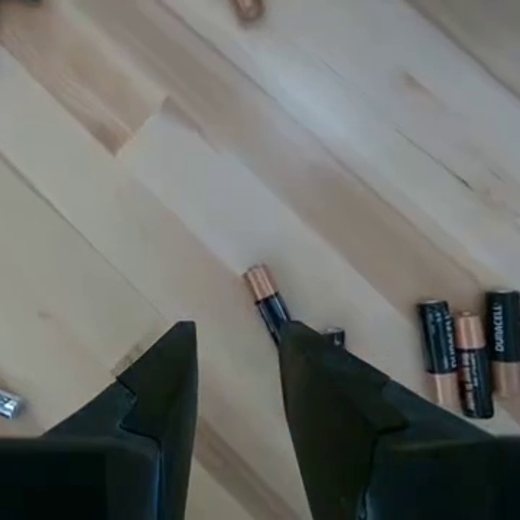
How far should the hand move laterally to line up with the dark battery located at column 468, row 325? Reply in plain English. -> The lateral move that lines the hand up with the dark battery located at column 468, row 325 is 119 mm to the right.
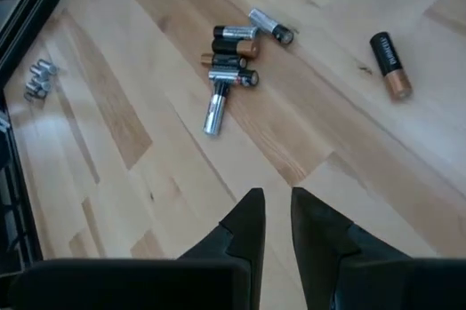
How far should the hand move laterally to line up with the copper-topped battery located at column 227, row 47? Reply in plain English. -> The lateral move that lines the hand up with the copper-topped battery located at column 227, row 47 is 31 mm to the left.
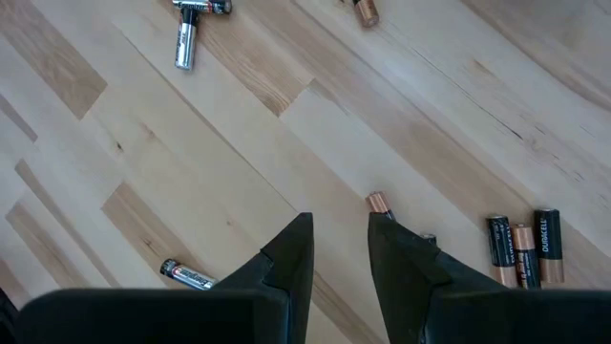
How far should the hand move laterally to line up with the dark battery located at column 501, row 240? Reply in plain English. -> The lateral move that lines the hand up with the dark battery located at column 501, row 240 is 121 mm to the right.
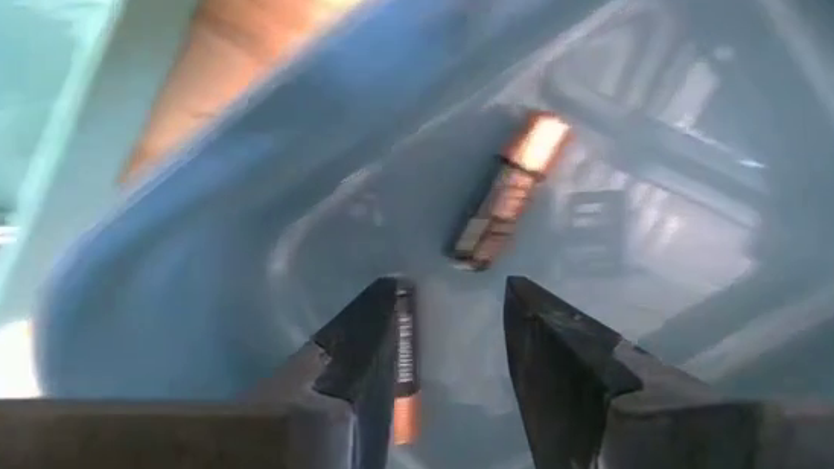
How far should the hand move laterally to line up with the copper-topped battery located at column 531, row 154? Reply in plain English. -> The lateral move that lines the hand up with the copper-topped battery located at column 531, row 154 is 27 mm to the right.
